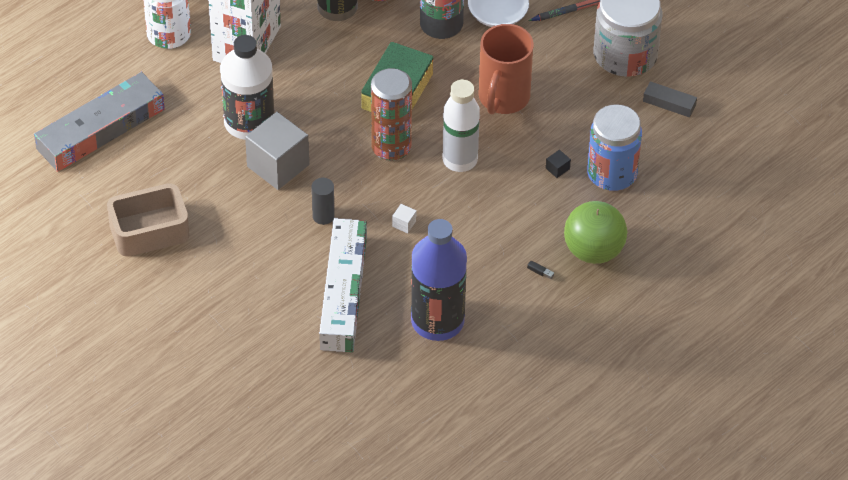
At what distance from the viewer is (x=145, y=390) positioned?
12.148 feet

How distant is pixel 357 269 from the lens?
12.380ft

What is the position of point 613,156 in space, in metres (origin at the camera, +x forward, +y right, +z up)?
(3.839, 0.246, 0.108)

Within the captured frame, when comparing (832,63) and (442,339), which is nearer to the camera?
(442,339)

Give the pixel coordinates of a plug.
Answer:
[540, 269]

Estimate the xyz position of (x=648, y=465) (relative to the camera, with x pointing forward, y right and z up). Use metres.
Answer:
(3.643, 0.276, -0.277)

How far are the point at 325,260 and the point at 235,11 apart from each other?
36.6 centimetres

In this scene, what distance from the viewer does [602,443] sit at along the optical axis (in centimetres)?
366.2

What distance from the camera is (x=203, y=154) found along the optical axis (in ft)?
12.902

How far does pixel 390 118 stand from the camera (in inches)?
151.75

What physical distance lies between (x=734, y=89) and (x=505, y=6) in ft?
1.115

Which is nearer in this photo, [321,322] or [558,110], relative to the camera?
[321,322]

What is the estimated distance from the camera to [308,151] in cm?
389.9

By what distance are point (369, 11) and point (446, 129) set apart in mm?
300

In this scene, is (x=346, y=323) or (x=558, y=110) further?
(x=558, y=110)

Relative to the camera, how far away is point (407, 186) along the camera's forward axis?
3.904 m

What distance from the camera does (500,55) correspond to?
3.986 meters

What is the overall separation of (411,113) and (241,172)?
0.240 metres
